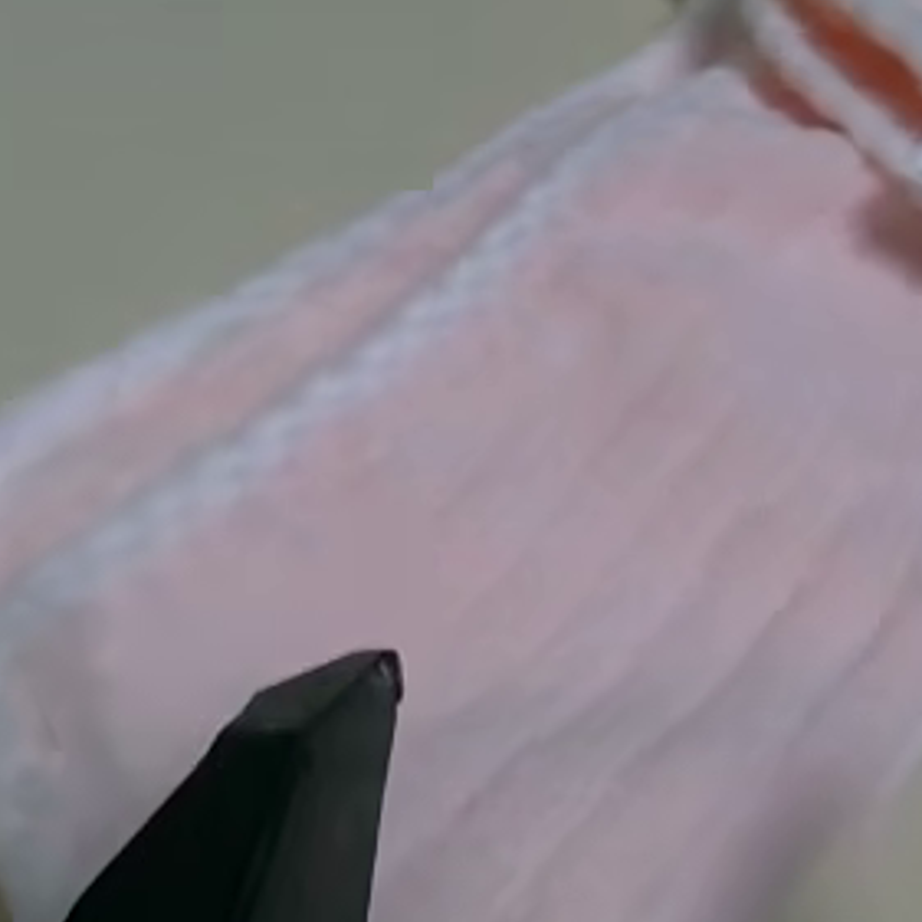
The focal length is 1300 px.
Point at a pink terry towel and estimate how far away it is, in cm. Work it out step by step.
Location: (667, 424)
Edge pixels: (366, 220), (915, 762)
Span in the image = √((915 − 366)² + (762 − 220)²) = 771 px
True span ≈ 13.3 cm
Depth = focal length × true span / span in the image = 1300 × 13.3 / 771 = 22.4 cm
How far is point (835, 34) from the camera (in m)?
0.255
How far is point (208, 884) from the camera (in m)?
0.081
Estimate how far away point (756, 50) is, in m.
0.267
